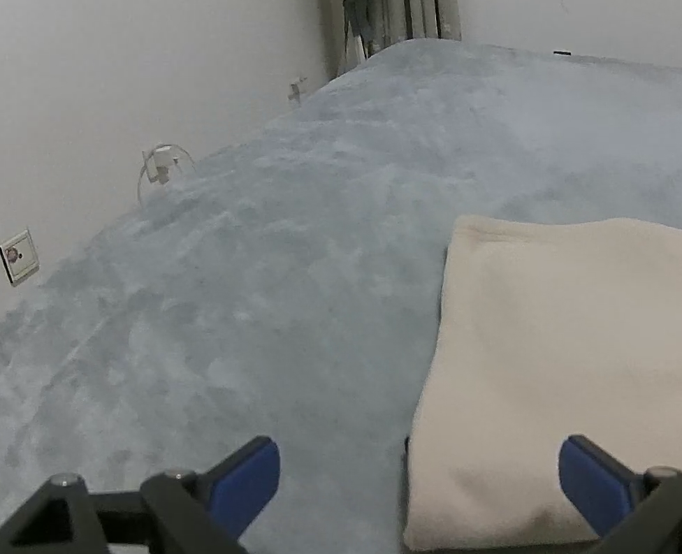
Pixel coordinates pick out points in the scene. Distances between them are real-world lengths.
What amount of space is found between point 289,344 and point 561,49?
2.30 m

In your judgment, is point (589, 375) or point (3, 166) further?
point (3, 166)

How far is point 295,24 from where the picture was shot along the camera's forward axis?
1982 millimetres

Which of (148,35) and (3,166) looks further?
(148,35)

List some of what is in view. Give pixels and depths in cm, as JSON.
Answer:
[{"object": "grey bed", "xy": [268, 297], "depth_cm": 32.6}]

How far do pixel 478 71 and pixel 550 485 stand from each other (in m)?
0.97

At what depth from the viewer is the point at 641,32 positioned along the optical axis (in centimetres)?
185.8

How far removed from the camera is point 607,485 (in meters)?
0.10

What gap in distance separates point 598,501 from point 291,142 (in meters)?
0.57

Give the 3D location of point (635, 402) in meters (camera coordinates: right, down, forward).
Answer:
(0.128, 0.054, 0.196)

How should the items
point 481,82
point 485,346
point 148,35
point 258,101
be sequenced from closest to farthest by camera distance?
point 485,346
point 481,82
point 148,35
point 258,101

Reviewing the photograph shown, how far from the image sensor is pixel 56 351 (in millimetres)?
300

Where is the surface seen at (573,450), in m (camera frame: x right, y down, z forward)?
(0.060, 0.045, 0.120)

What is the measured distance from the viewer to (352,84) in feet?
3.10

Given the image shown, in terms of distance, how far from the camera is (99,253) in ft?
1.35

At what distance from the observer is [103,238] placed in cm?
44.0

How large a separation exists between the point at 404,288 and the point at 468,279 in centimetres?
4.4

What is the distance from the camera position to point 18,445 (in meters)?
0.23
